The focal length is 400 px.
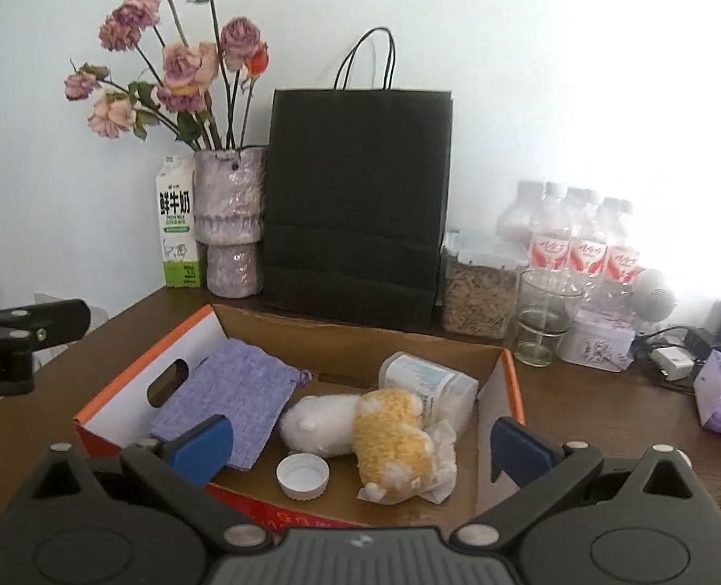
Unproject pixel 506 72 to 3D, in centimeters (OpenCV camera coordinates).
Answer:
(21.3, -33.0, 49.5)

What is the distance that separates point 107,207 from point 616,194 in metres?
1.026

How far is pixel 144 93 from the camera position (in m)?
0.514

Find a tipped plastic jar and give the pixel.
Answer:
(432,383)

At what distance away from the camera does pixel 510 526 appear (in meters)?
0.055

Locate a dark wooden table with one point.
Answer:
[602, 419]

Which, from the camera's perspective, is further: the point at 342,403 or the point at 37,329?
the point at 342,403

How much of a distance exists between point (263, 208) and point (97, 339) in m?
0.323

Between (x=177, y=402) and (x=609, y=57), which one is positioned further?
(x=609, y=57)

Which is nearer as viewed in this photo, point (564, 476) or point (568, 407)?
point (564, 476)

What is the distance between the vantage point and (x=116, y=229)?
0.798m

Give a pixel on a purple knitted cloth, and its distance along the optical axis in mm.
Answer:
(239, 393), 327 mm

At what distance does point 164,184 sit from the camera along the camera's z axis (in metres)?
0.602

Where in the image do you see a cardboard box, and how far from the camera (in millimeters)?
(501, 383), 342 millimeters

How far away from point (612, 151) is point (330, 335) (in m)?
0.495

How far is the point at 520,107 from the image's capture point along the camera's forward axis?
510 mm

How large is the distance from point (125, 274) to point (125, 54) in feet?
1.711

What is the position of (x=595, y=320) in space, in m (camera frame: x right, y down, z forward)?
(0.322, 0.032, 0.475)

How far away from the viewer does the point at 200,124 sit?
20.58 inches

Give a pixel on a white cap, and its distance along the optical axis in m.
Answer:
(302, 476), 0.285 m

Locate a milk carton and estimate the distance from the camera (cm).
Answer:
(177, 223), 62.6 cm

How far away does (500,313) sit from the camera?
20.57 inches

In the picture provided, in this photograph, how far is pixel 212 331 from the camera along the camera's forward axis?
16.77 inches
